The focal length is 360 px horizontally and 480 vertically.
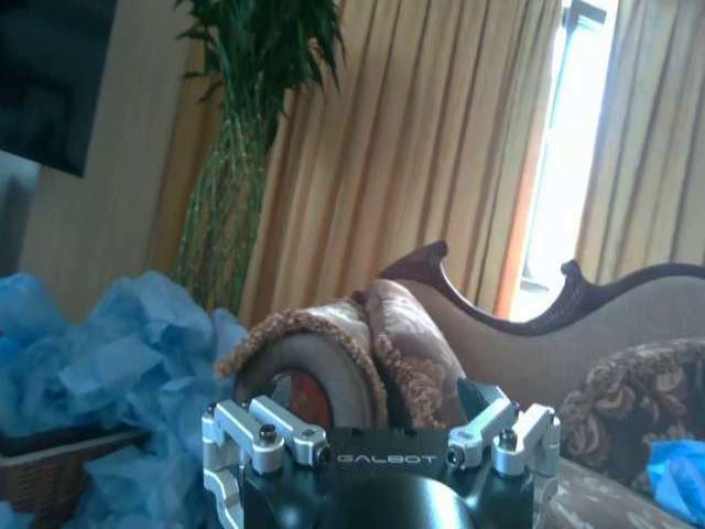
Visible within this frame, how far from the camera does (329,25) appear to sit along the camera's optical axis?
5.151ft

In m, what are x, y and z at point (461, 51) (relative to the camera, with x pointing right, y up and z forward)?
(0.623, 0.980, 2.158)

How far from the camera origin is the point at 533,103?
6.868 ft

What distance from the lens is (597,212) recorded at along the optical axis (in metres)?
2.083

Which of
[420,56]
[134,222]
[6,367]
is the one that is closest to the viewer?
[6,367]

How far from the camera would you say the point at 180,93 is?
2183 mm

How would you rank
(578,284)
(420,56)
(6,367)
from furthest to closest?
(420,56) → (578,284) → (6,367)

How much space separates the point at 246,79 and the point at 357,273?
3.151 feet

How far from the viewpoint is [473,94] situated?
2.145 metres

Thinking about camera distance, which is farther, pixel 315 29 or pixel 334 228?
pixel 334 228

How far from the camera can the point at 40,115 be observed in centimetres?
137.2

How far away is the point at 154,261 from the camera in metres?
2.057

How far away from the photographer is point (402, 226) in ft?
6.845

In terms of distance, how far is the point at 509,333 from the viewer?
1528mm

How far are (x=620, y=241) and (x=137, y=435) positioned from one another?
2443 mm

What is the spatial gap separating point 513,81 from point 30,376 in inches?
94.49

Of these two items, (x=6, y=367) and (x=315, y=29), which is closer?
(x=6, y=367)

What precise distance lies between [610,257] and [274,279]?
194.6cm

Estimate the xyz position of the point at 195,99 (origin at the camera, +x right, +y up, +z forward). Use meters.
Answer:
(-0.987, 0.765, 2.166)

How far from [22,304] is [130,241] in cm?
85.3

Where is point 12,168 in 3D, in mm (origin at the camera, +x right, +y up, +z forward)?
(-1503, 324, 1549)

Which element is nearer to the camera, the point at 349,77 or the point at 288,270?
the point at 288,270

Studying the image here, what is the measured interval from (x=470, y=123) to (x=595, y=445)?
1460 millimetres
